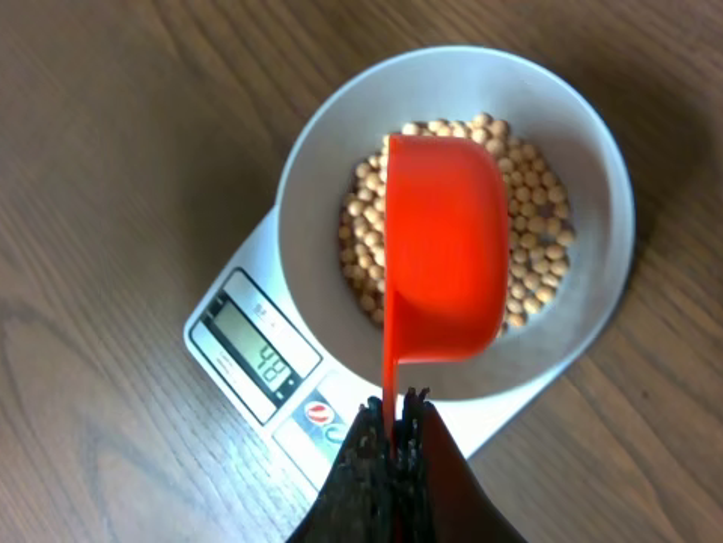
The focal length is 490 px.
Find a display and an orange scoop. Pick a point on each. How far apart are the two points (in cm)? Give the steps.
Display: pixel (261, 356), depth ~ 25.5 cm
Orange scoop: pixel (455, 239), depth ~ 10.0 cm
Gap across the image ~ 9.4 cm
Depth gap = 25.5 - 10.0 = 15.5 cm
Straight-line distance = sqrt(gap across the image**2 + depth gap**2) = sqrt(9.4**2 + 15.5**2) = 18.1 cm
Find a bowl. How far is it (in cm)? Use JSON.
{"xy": [439, 82], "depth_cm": 17.6}
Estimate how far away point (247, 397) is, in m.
0.26
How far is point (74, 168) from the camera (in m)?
0.32
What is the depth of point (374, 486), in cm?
6.9
